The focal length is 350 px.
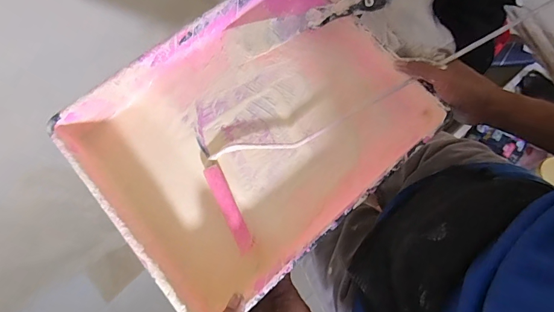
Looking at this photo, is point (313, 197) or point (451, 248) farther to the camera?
point (313, 197)

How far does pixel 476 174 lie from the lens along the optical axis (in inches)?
14.99

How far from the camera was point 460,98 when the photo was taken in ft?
1.240

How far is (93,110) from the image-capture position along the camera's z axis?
0.391 m

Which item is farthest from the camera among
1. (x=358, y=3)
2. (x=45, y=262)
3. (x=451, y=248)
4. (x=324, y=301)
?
(x=45, y=262)

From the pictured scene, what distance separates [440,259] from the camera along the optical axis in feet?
1.081

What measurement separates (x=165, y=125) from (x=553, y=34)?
1144 millimetres

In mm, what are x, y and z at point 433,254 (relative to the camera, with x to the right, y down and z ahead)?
(144, 91, 335)

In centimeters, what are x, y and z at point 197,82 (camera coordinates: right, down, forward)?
(-9.8, -9.0, 42.9)

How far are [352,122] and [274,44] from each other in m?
0.133

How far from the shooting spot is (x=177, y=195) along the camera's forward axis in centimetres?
42.6

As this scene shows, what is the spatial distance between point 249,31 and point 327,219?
250mm

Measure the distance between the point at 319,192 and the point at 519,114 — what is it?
227 mm

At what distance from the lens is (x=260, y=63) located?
437mm

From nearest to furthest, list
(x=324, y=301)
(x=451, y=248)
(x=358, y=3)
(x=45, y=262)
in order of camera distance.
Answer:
(x=451, y=248), (x=358, y=3), (x=324, y=301), (x=45, y=262)

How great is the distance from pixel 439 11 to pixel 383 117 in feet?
2.651

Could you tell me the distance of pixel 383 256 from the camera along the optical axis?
366 mm

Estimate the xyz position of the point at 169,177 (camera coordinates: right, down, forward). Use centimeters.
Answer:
(-13.1, 2.6, 42.9)

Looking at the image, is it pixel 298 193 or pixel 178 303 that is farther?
pixel 298 193

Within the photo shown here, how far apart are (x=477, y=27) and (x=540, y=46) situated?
21.7cm

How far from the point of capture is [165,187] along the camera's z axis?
1.405ft

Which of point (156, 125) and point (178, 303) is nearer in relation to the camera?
point (178, 303)

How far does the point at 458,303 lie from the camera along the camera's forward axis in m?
0.312
